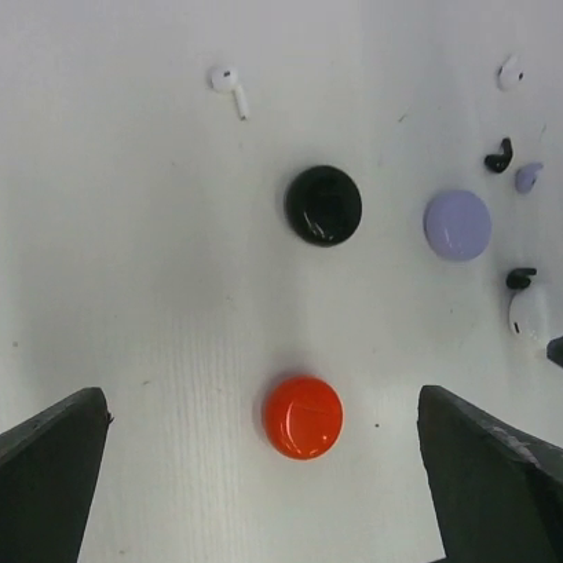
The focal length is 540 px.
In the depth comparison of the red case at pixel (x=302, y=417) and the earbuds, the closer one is the red case.
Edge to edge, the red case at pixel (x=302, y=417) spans 47 mm.
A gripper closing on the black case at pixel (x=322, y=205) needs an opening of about 48 mm.
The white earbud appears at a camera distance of 309 mm.
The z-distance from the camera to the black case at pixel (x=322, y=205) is 318 mm.
